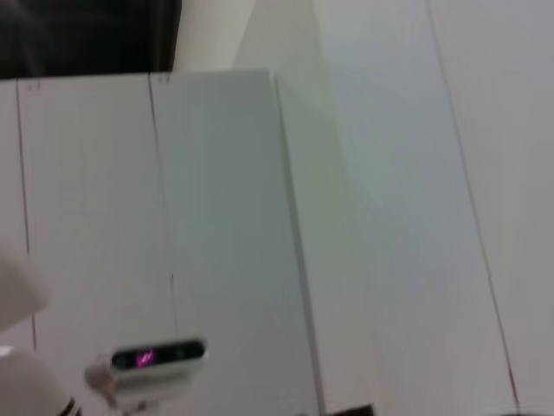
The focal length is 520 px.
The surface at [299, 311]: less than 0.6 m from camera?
no
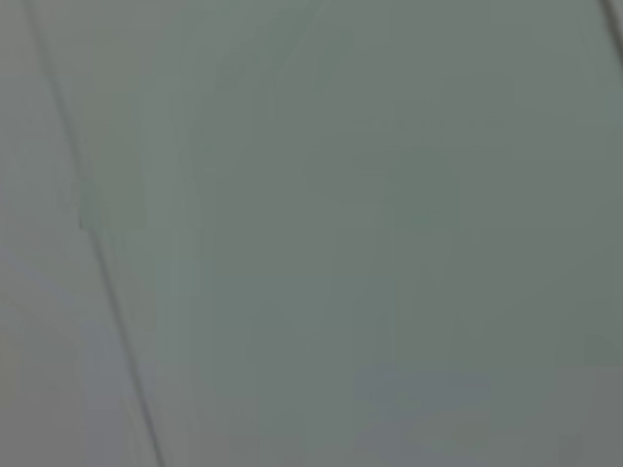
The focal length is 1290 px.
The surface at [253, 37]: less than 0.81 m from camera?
yes
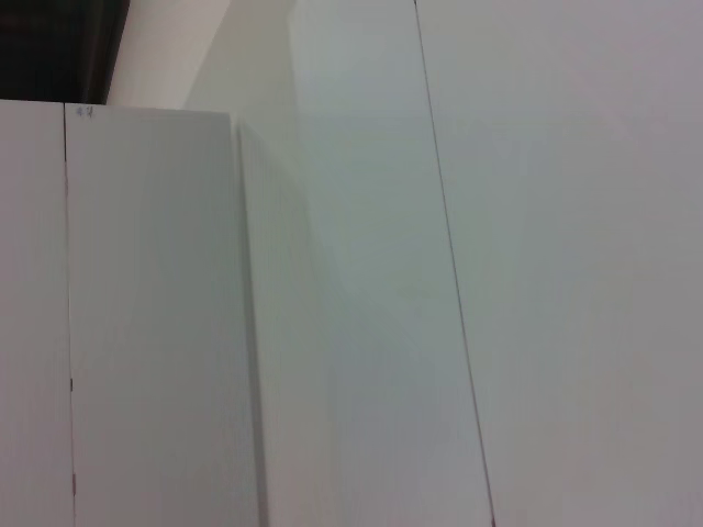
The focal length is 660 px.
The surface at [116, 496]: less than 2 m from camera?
yes
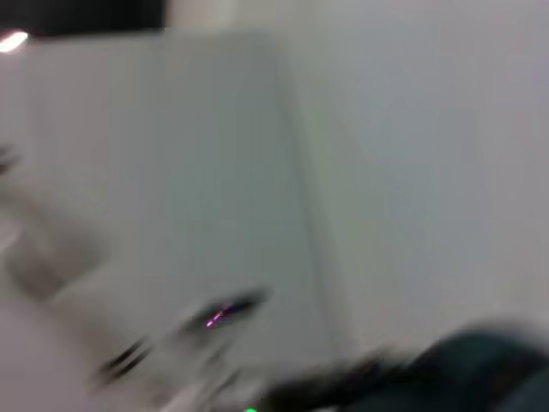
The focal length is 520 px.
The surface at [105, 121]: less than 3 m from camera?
yes
